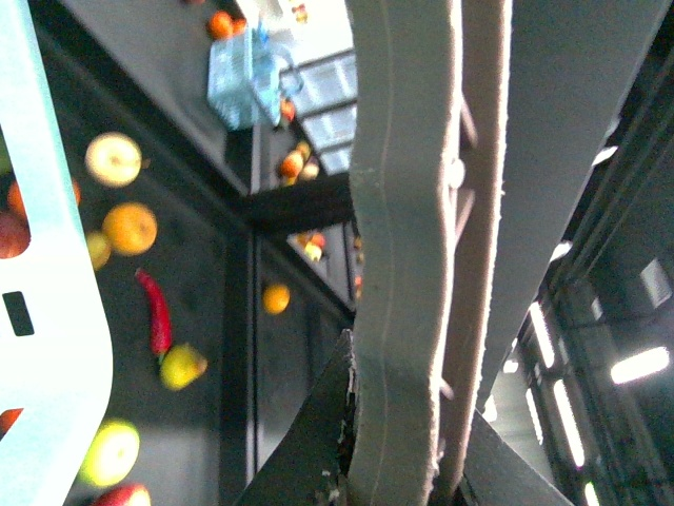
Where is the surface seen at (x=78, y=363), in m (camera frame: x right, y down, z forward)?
(-0.146, 0.060, 0.236)

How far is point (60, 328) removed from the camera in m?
0.233

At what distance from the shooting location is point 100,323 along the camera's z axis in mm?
238

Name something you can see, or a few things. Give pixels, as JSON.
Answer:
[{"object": "handle", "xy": [401, 265]}]

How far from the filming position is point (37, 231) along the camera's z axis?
8.34 inches

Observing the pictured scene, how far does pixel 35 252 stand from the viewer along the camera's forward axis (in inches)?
8.45

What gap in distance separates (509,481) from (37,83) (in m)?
0.239

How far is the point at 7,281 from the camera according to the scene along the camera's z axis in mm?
214

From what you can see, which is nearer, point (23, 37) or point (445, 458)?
point (445, 458)

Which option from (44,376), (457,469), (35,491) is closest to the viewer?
(457,469)

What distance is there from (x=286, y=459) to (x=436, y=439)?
0.074 feet

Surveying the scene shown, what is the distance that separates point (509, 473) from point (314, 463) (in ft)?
0.095

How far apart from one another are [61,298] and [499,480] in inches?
9.49

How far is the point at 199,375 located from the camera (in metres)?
0.772

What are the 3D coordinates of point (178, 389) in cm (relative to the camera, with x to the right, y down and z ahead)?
(-27.1, 22.7, 71.7)

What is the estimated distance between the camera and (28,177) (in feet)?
0.664

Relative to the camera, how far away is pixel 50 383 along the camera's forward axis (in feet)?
0.741

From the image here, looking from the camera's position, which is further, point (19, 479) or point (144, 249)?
point (144, 249)
